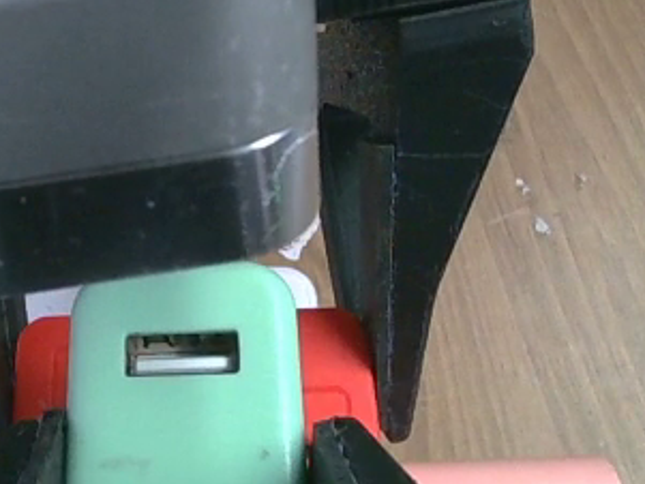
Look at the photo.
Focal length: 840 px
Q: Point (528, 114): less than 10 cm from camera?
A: No.
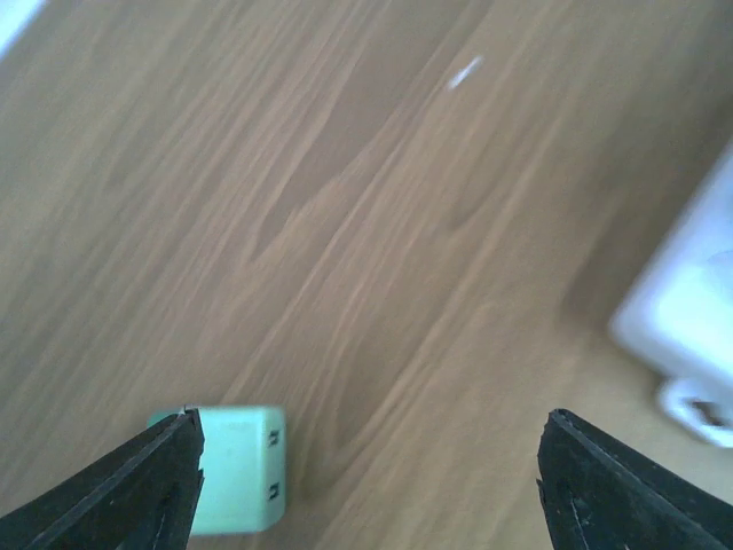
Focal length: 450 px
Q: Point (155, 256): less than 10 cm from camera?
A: No.
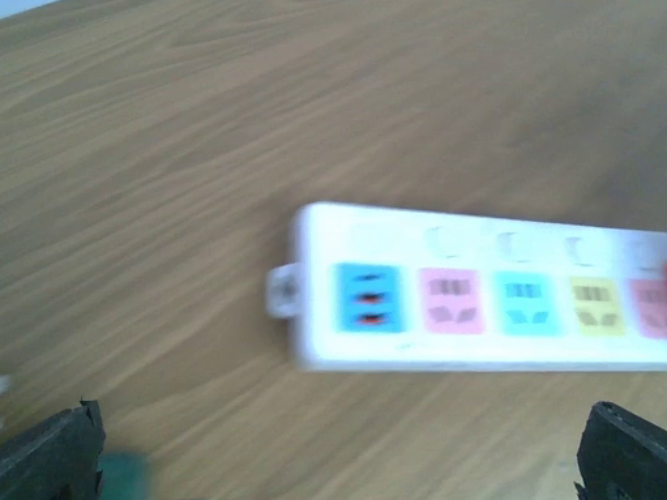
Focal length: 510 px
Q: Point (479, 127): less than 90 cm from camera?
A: Yes.
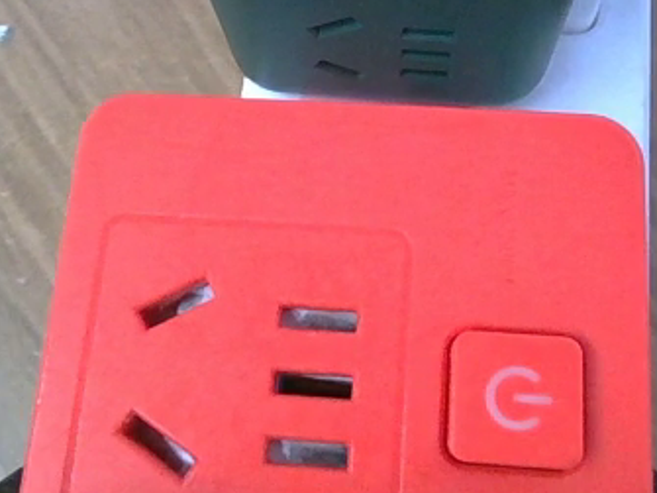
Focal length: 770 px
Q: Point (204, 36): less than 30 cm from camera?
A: Yes.
